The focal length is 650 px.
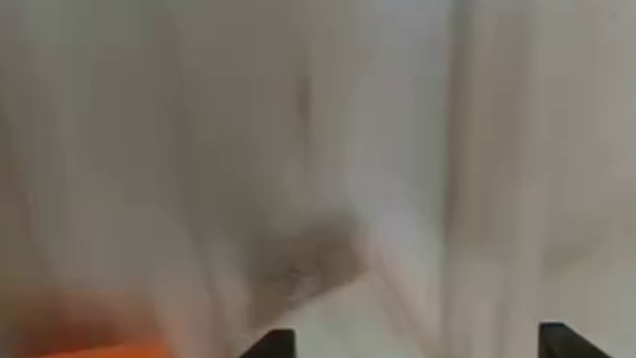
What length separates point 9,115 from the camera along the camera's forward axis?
106 mm

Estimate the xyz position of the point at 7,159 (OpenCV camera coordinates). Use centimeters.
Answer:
(-5.1, -0.3, 10.9)

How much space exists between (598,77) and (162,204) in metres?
0.077

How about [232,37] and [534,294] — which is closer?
[232,37]

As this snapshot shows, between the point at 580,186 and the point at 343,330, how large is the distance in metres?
0.052

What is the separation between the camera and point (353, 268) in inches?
4.77

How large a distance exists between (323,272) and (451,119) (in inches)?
1.41

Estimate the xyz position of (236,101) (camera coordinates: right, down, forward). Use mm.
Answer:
(-13, -12, 109)

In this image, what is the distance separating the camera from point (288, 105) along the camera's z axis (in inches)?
4.31

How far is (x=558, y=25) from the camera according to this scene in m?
0.109

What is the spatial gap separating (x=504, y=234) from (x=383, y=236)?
2.3 centimetres

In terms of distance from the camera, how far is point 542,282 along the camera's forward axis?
0.126 meters

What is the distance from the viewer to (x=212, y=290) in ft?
0.395

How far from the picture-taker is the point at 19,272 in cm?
11.6

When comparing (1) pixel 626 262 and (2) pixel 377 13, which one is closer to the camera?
(2) pixel 377 13

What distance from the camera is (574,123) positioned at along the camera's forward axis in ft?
0.377

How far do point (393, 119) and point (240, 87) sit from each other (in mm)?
26

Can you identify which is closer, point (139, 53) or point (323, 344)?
point (139, 53)

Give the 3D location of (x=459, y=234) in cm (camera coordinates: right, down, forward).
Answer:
(2.6, 1.0, 12.1)

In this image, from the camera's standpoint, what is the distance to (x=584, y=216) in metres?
0.122

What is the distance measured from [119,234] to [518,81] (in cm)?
7.3
